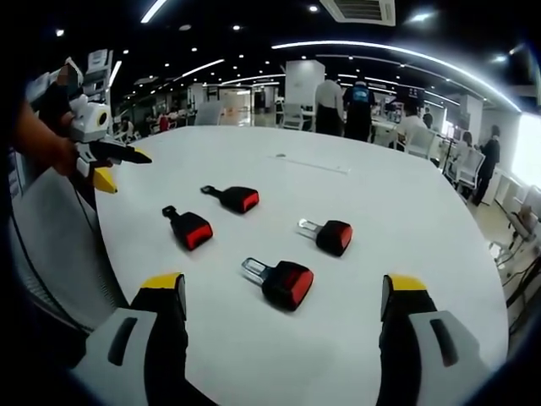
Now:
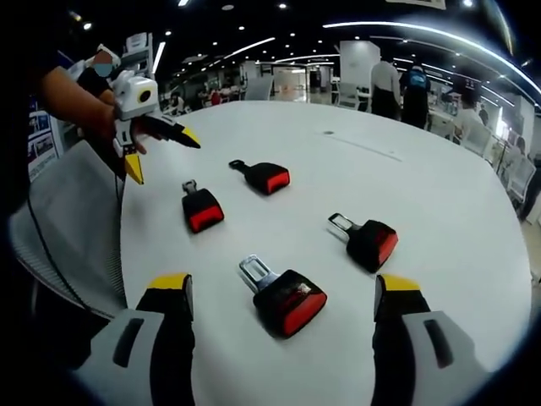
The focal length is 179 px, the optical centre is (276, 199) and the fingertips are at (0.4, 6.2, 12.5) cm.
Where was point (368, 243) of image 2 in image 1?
[331, 235]
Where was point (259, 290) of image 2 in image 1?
[263, 279]
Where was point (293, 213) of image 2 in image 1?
[268, 224]
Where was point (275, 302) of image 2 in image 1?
[281, 283]
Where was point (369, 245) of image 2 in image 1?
[333, 237]
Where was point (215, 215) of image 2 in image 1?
[206, 232]
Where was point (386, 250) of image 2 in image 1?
[345, 239]
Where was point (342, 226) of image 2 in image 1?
[309, 228]
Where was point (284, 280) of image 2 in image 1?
[280, 268]
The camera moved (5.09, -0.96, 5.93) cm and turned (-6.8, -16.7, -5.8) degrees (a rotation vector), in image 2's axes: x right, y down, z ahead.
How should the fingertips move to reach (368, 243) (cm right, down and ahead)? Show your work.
In image 1: (331, 235)
Lens distortion: too large to triangulate
Depth ≈ 16.4 cm
Right of the camera ≈ 9.5 cm
Down from the camera ≈ 4.6 cm
Offset = (right, down, depth) - fingertips = (9.5, 4.6, 16.4) - (0.4, 6.2, 12.5) = (9.1, -1.6, 3.9) cm
Between the fingers? no
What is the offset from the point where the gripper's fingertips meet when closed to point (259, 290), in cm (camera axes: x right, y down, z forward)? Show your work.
In image 1: (263, 279)
Lens distortion: small
Without the rotation = (263, 279) rotated by (6.8, 16.7, 5.8) degrees = (308, 257)
Parallax in x = 308 - 259 = 49 px
Pixels from centre = 308 - 276 = 32 px
Depth = (focal length * move right - pixels from centre * move ahead) / parallax = (179 * 5.09 - 32 * 5.93) / 49 = (911.11 - 189.76) / 49 = 721.35 / 49 = 14.7 cm
Right of the camera ≈ -1.5 cm
Down from the camera ≈ 8.3 cm
Offset = (right, down, depth) - fingertips = (-1.5, 8.3, 14.7) - (0.4, 6.2, 12.5) = (-1.9, 2.1, 2.2) cm
Between the fingers? no
